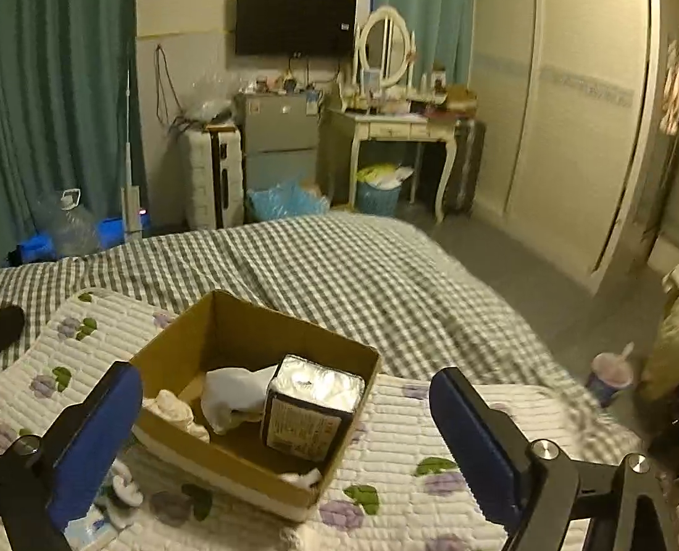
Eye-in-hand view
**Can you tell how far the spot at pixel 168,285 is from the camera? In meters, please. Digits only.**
0.57

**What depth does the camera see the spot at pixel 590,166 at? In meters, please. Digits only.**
1.80

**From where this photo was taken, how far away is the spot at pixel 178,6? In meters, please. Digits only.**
1.55

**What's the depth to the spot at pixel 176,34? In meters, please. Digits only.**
1.63

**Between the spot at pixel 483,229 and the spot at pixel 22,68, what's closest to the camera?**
spot at pixel 22,68

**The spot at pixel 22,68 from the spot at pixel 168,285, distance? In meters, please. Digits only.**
1.96

